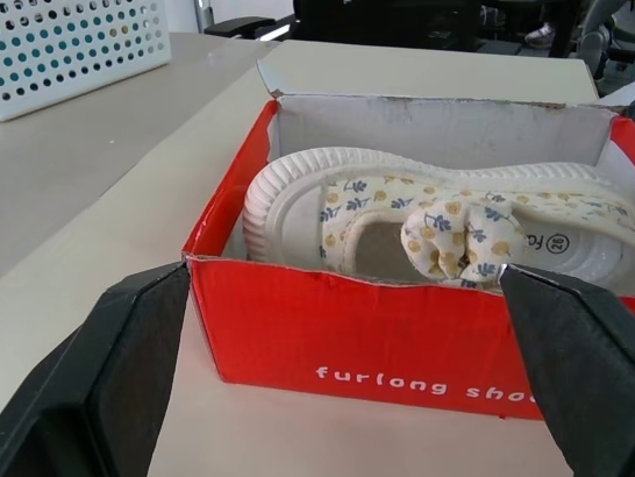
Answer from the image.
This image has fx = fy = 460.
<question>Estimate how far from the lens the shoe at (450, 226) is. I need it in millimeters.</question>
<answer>Depth: 170 millimeters.</answer>
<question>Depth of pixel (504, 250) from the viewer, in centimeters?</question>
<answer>About 16.3 centimeters from the camera.</answer>
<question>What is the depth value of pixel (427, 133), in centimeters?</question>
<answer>Around 27.3 centimeters.</answer>
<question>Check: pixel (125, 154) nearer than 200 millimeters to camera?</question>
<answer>no</answer>
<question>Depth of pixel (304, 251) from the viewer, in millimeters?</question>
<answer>Approximately 201 millimeters.</answer>
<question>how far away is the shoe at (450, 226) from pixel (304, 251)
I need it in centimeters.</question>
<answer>Around 6.4 centimeters, point to point.</answer>
